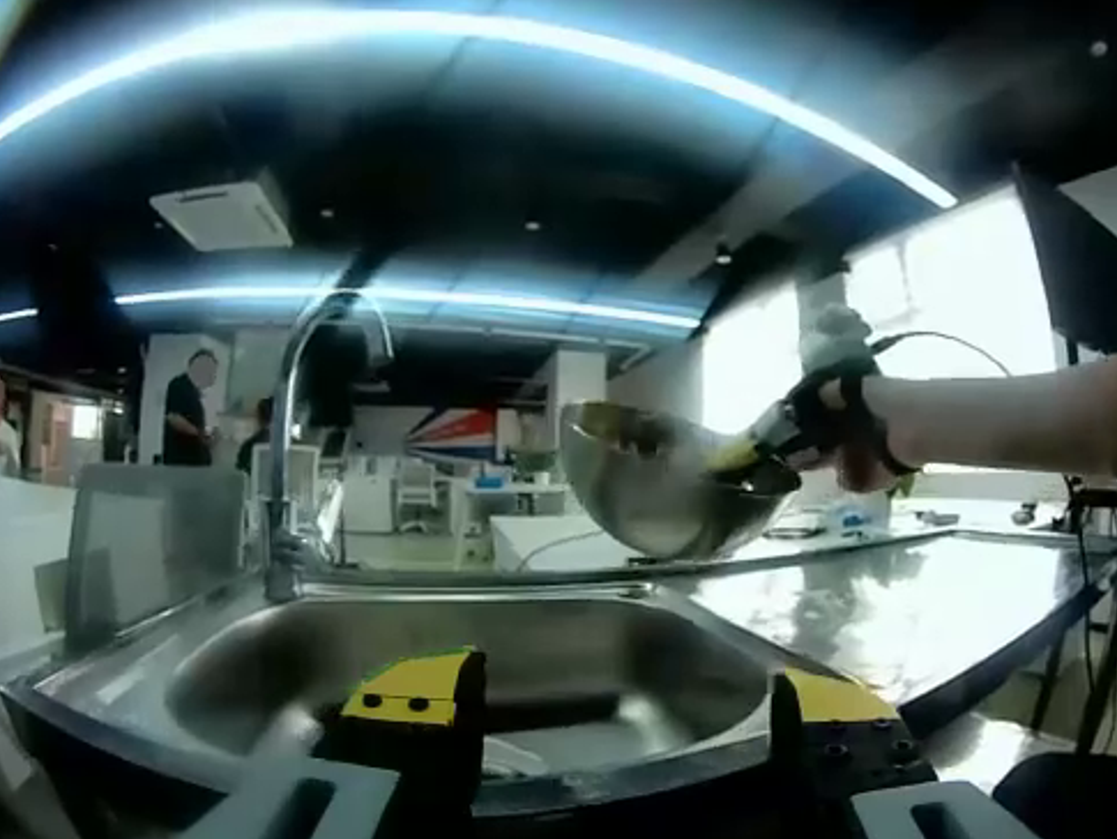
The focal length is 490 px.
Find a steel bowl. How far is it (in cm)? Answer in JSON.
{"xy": [636, 473], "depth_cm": 36.2}
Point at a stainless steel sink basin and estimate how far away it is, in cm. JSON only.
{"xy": [602, 678], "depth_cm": 50.8}
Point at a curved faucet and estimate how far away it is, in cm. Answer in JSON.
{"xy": [293, 552], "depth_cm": 40.7}
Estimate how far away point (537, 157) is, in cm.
230.4
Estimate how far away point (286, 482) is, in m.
0.422
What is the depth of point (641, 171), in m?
2.473
